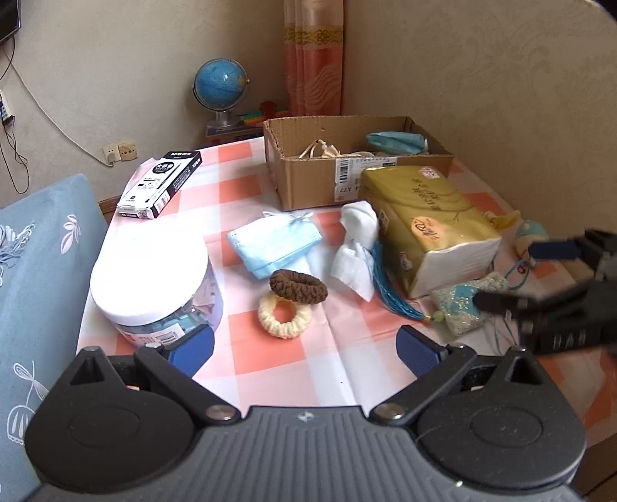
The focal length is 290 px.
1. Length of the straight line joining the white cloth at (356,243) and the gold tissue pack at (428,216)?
Around 0.069 metres.
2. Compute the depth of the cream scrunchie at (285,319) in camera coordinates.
I'd estimate 0.234 metres.
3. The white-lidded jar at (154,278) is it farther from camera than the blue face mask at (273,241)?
No
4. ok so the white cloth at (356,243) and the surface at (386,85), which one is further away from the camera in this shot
The surface at (386,85) sits farther back.
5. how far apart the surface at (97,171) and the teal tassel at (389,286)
~1.436 metres
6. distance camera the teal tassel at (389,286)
About 0.248 metres from the camera.
